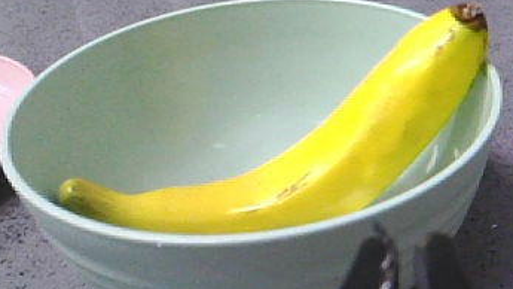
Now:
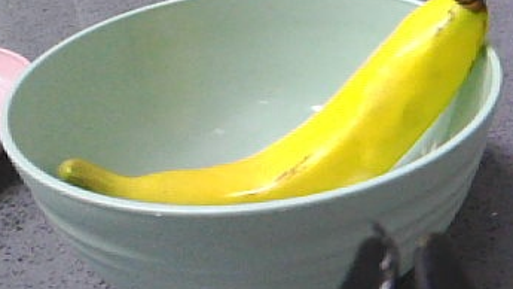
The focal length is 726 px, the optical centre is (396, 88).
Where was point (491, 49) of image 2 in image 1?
[491, 66]
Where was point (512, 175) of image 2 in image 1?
[512, 184]
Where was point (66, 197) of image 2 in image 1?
[65, 225]
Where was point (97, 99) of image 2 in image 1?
[97, 113]
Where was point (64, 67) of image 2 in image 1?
[64, 83]
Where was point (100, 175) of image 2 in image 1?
[100, 193]
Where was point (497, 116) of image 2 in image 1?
[497, 130]
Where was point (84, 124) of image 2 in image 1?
[84, 140]
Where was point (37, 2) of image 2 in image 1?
[36, 4]
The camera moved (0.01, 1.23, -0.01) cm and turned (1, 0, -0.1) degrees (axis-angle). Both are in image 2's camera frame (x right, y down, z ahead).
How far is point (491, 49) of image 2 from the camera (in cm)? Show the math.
Match in image 1: (491, 66)
Lens distortion: small
Without the rotation = (491, 66) rotated by (-1, 0, 0.1) degrees = (491, 79)
Shift in y = 79 - 49 = 30 px
Pixels from centre = 79 - 88 = -9 px
Depth = (focal length * move down - pixels from centre * move ahead) / shift = (726 * 1.23 - (-9) * (-0.01)) / 30 = (892.98 - 0.09) / 30 = 892.89 / 30 = 29.8 cm
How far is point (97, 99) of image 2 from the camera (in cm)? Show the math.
Match in image 1: (97, 113)
Lens distortion: small
Without the rotation = (97, 113) rotated by (-1, 0, 0.1) degrees = (97, 125)
Shift in y = 125 - 99 = 26 px
Pixels from centre = 125 - 88 = 37 px
Depth = (focal length * move down - pixels from centre * move ahead) / shift = (726 * 1.23 - 37 * (-0.01)) / 26 = (892.98 - (-0.37)) / 26 = 893.35 / 26 = 34.4 cm
